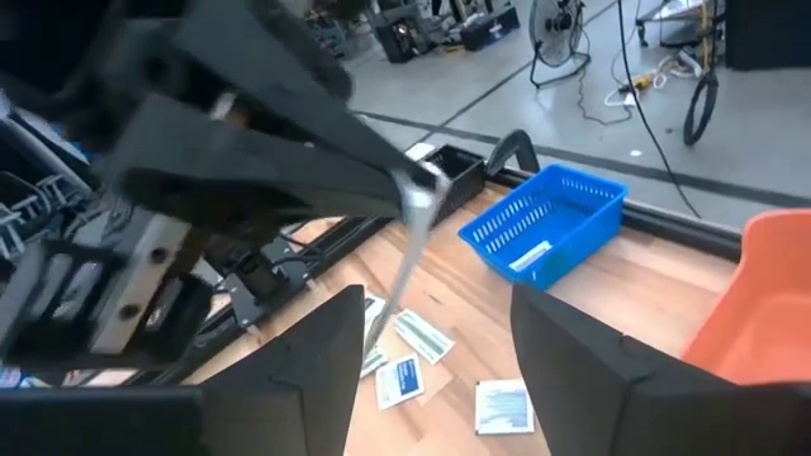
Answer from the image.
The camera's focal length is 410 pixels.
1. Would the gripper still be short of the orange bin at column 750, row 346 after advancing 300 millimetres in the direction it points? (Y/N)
N
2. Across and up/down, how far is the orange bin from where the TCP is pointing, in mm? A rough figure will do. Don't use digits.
Right by two hundred fifty-one millimetres, down by one hundred thirty-three millimetres
